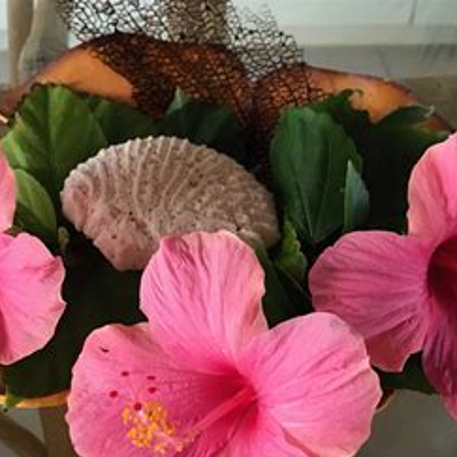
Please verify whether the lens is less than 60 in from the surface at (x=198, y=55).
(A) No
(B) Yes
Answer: (B)
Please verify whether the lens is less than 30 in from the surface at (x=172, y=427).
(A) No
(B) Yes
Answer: (B)
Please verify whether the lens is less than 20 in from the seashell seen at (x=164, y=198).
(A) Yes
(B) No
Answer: (B)
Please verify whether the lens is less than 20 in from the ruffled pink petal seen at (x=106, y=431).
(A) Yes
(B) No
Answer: (B)
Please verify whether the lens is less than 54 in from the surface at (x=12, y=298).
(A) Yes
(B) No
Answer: (A)
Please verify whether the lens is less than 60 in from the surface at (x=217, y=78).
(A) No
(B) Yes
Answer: (B)
